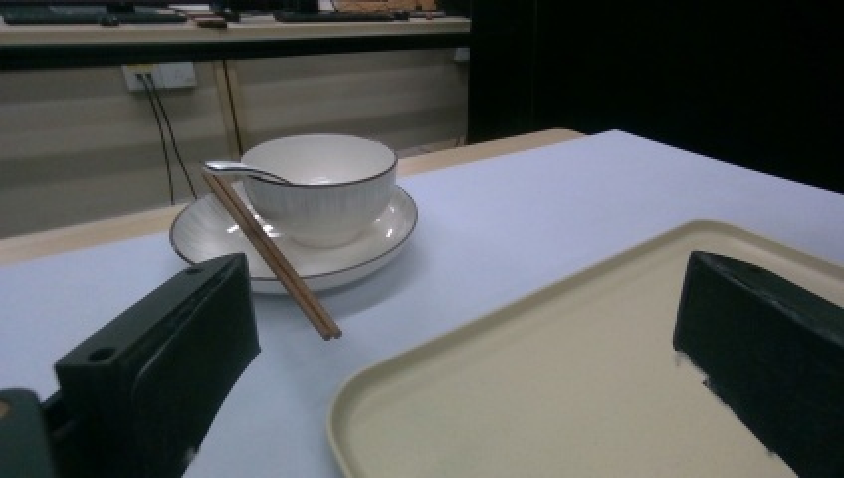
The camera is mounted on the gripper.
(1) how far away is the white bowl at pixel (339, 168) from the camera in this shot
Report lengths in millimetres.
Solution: Approx. 369 millimetres
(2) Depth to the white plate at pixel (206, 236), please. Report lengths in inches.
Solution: Approx. 13.0 inches
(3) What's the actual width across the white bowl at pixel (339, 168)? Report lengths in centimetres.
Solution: Approx. 9.7 centimetres
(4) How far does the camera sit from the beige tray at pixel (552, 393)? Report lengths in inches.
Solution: Approx. 8.8 inches
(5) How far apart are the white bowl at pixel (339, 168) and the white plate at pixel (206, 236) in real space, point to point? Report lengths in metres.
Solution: Approx. 0.118 metres
